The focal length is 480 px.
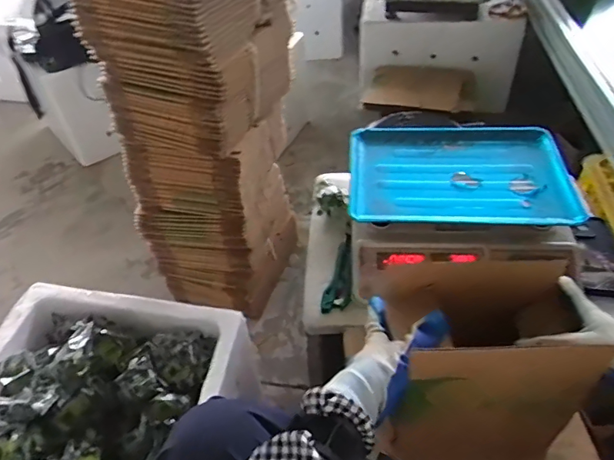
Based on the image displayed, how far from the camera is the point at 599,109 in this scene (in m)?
1.245

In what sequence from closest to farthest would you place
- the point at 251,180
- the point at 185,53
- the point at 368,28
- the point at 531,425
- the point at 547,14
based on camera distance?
the point at 531,425
the point at 185,53
the point at 251,180
the point at 368,28
the point at 547,14

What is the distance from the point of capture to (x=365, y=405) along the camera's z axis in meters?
0.419

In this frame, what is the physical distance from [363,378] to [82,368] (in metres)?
0.467

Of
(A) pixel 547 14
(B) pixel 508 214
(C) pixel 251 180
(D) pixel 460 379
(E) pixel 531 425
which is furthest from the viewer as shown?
(A) pixel 547 14

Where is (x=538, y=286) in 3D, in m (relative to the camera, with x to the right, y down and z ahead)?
(0.251, 0.062, 0.522)

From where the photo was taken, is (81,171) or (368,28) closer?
(81,171)

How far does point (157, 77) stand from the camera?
2.432ft

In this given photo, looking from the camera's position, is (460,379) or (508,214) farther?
(508,214)

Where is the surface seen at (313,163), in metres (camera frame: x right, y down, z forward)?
(0.024, -0.248, 1.792)

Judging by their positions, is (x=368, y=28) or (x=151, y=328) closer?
(x=151, y=328)

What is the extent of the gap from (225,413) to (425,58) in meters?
2.141

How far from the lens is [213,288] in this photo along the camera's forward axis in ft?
3.642

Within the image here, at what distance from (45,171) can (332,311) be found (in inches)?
52.93

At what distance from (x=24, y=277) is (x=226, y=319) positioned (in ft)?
2.829

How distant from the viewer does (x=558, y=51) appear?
6.986 feet

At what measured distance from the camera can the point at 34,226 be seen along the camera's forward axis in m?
1.493

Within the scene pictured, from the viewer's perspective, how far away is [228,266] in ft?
3.341

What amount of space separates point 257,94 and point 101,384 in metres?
0.546

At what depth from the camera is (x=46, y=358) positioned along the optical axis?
71.1 cm

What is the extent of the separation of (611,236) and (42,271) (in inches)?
54.70

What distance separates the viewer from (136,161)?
2.888 ft

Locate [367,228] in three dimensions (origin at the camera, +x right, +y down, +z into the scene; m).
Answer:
(0.098, -0.002, 0.776)
